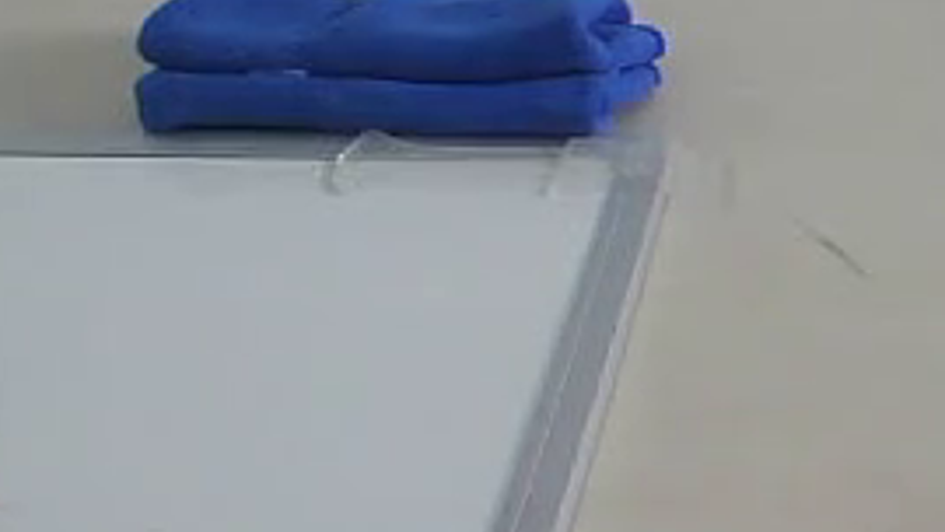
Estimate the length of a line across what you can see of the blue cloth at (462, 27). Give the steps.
Real size ≈ 16.6 cm
Endpoints: (153, 15), (664, 36)
Size in the image = √((664 - 153)² + (36 - 15)²) = 511 px
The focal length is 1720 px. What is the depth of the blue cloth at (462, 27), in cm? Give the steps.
Depth = focal length · real size / size in the image = 1720 · 16.6 / 511 = 55.9 cm
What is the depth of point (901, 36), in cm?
59.4
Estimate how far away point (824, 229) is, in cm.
49.8
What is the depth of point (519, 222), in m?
0.51
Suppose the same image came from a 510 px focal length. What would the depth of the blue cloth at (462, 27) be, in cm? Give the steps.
Depth = focal length · real size / size in the image = 510 · 16.6 / 511 = 16.6 cm
